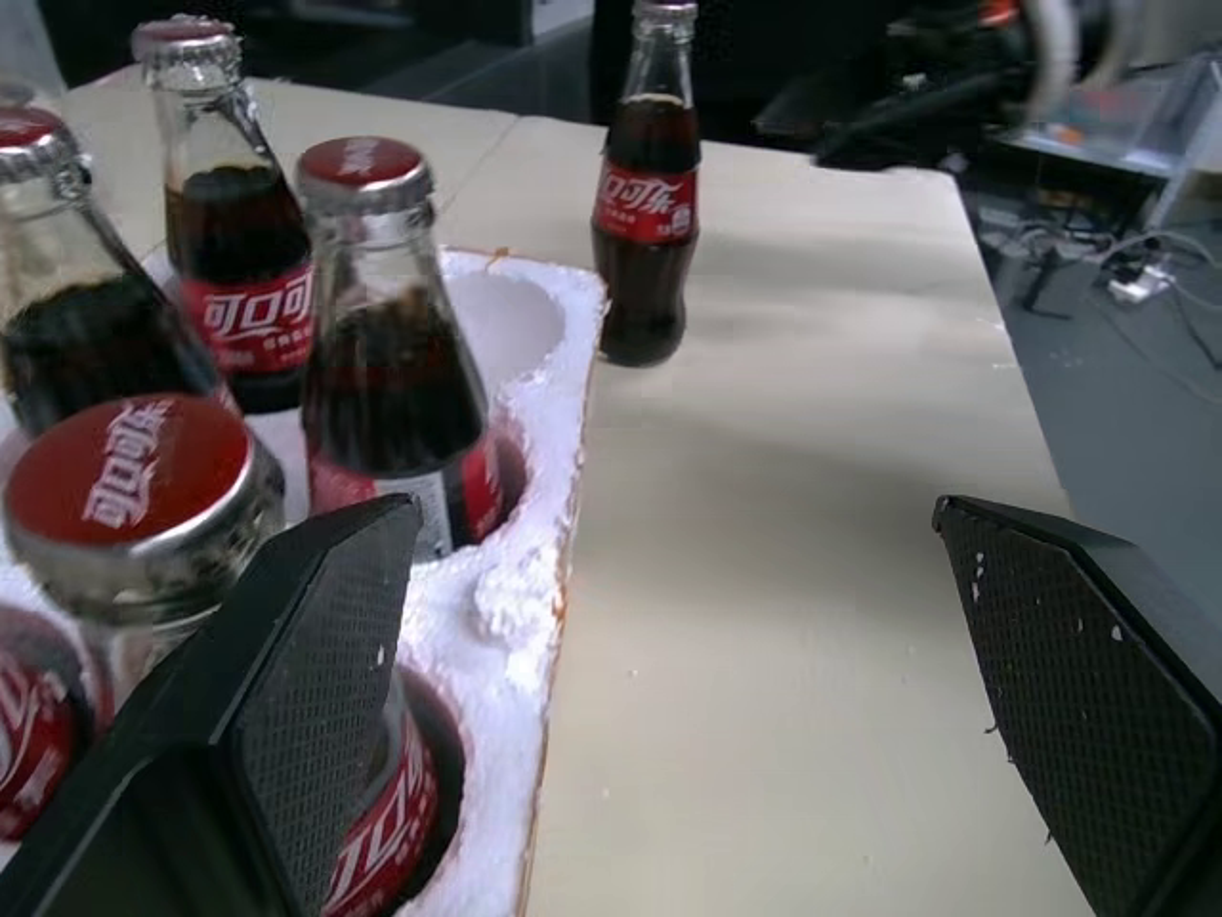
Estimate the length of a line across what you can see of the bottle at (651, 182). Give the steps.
Actual size ≈ 4.6 cm
Endpoints: (601, 181), (696, 184)
Size in the image = √((696 - 601)² + (184 - 181)²) = 95 px
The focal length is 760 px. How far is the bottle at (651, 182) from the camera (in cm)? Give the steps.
Depth = focal length · actual size / size in the image = 760 · 4.6 / 95 = 36.8 cm
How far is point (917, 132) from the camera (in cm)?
32.7
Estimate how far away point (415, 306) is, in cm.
17.2
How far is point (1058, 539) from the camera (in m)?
0.077
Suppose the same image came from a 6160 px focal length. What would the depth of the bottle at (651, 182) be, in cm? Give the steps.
Depth = focal length · actual size / size in the image = 6160 · 4.6 / 95 = 298.3 cm
